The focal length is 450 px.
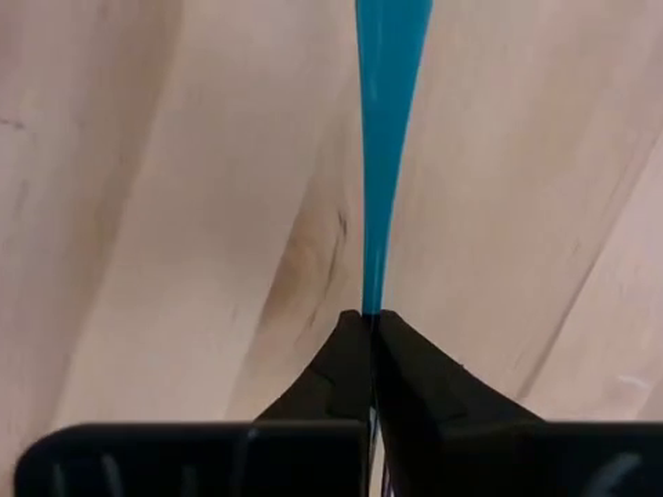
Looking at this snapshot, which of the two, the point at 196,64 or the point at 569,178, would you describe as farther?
the point at 569,178

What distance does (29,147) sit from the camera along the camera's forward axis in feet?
0.342

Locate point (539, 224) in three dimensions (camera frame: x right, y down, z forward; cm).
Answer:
(6.0, -0.7, 13.0)

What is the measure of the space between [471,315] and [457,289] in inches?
0.40

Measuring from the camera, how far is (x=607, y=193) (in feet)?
0.428

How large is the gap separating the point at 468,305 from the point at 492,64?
0.067m

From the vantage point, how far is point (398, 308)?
12.9 centimetres

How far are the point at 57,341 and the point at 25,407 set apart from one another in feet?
0.072

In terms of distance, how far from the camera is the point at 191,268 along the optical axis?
0.117m

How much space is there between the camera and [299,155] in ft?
0.374

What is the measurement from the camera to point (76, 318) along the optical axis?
0.116m

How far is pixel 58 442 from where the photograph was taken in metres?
0.035

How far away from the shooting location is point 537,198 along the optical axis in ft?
0.418

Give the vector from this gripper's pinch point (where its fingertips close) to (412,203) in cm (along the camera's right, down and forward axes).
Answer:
(1.1, -3.1, 1.3)

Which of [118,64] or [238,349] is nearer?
[118,64]

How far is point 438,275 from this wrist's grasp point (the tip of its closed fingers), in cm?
3.0

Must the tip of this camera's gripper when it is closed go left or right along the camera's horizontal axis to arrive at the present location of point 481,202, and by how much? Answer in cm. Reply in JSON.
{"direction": "right", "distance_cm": 3.1}

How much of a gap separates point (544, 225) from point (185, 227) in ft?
0.330

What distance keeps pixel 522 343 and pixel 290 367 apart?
0.072 meters

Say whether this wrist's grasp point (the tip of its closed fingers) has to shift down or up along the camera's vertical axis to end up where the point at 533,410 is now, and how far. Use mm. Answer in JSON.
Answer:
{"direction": "down", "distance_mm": 35}

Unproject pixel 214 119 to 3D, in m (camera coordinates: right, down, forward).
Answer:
(-0.028, -0.031, 0.109)

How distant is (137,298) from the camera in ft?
0.384

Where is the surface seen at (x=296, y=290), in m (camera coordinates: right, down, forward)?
(-0.010, 0.012, 0.123)

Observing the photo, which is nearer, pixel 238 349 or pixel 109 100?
pixel 109 100

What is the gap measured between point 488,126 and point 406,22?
0.057 m
